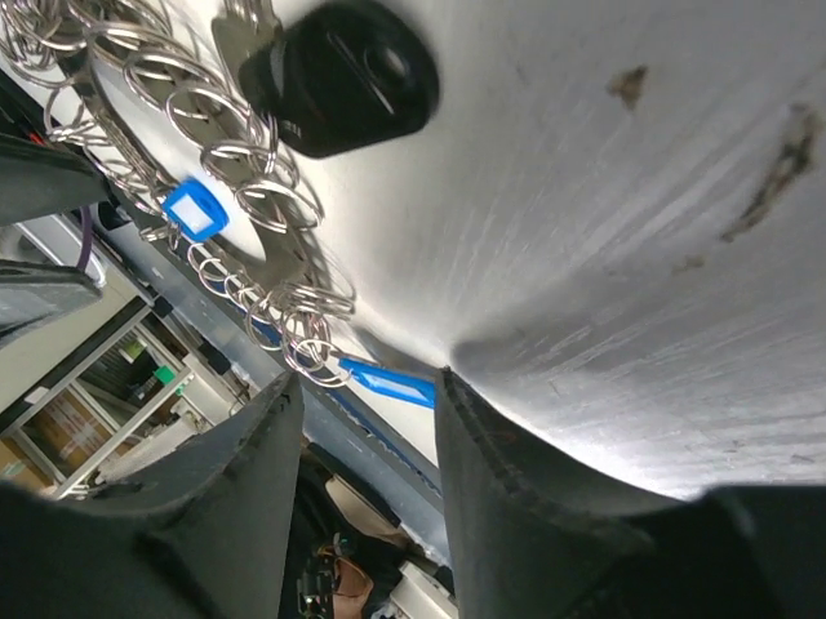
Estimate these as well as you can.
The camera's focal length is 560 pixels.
Q: Which direction, as seen by the camera, would carry the blue-tagged key at pixel (191, 206) toward the black oval fob at pixel (342, 80) rather than away from it: right or left?
A: right
B: left
A: A: right
Q: Seen from the camera, would moving rightward make the gripper's sideways miss of the blue-tagged key at pixel (191, 206) worse?
A: yes
B: no
A: A: yes
Q: A robot must reject the incorrect claim about distance to the camera. Which does it reject: the blue-tagged key at pixel (191, 206) is nearer or the black oval fob at pixel (342, 80) is nearer?
A: the blue-tagged key is nearer
B: the black oval fob is nearer
A: A: the blue-tagged key is nearer
